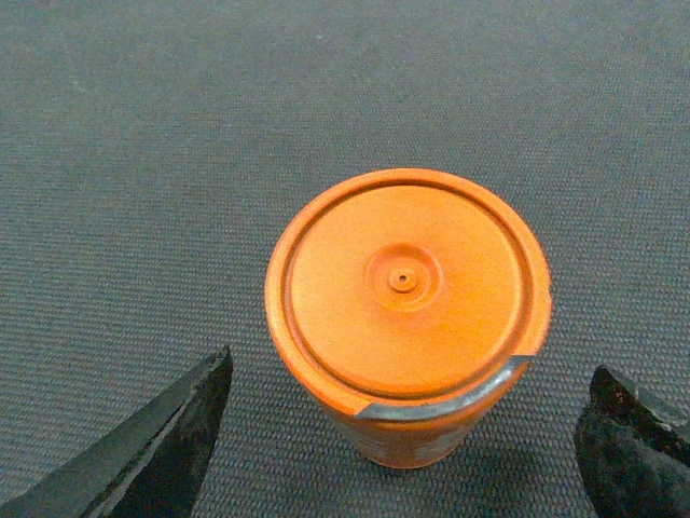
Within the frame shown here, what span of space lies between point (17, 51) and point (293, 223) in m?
0.316

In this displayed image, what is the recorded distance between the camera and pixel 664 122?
193 mm

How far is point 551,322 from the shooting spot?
14.6 centimetres

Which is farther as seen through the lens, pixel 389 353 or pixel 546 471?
pixel 546 471

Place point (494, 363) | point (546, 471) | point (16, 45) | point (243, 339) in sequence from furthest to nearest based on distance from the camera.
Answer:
point (16, 45), point (243, 339), point (546, 471), point (494, 363)

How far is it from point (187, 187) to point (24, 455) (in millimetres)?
116

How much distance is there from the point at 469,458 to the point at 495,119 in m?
0.150

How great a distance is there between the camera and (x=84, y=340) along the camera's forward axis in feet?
0.520

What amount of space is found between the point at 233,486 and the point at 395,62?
214 mm

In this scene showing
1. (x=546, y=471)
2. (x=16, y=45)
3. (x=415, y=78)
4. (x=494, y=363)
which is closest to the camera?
(x=494, y=363)

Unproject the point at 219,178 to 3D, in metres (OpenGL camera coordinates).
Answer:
(-0.061, 0.041, -0.197)

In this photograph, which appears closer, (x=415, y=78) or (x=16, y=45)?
(x=415, y=78)

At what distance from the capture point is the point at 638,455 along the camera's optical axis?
0.078 meters

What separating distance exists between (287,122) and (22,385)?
0.154 m

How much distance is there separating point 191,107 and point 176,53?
0.194 ft

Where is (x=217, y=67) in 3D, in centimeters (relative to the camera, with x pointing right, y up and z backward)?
(-7.8, 11.6, -24.8)

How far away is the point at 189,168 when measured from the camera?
202 millimetres

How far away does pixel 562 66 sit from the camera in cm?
22.1

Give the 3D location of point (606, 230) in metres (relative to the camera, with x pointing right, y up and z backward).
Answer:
(0.096, 0.015, -0.164)

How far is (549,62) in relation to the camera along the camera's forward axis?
22.3 centimetres

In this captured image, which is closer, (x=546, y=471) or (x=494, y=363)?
(x=494, y=363)

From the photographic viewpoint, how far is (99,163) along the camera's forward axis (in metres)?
0.211

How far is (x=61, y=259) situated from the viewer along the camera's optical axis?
18.0 cm
